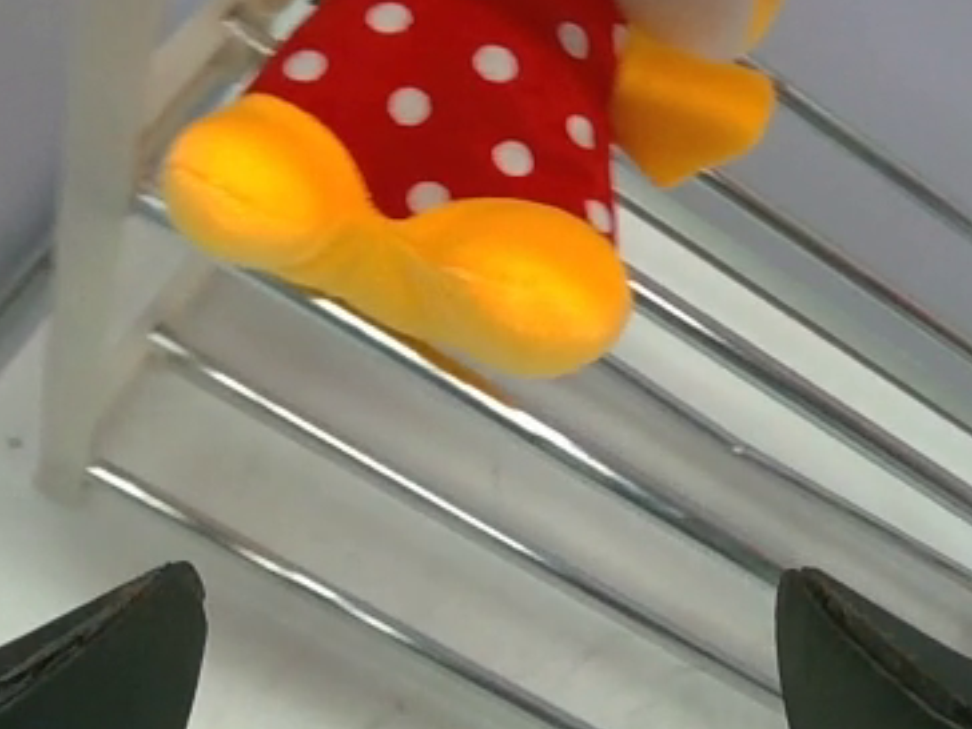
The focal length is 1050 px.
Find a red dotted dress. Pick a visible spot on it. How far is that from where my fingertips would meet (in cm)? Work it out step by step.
Where the fingertips would meet: pixel (493, 586), depth ~ 14.9 cm
Red dotted dress: pixel (460, 52), depth ~ 21.3 cm
Forward = object depth - fingertip depth = 21.3 - 14.9 = 6.4 cm
Right of the fingertips ~ -0.9 cm
Down from the fingertips ~ -10.1 cm
Straight-line distance = sqrt(forward**2 + right**2 + down**2) = sqrt(6.4**2 + (-0.9)**2 + (-10.1)**2) = 12.0 cm
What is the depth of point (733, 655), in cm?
48.3
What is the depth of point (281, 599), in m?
0.41
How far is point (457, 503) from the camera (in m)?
0.45
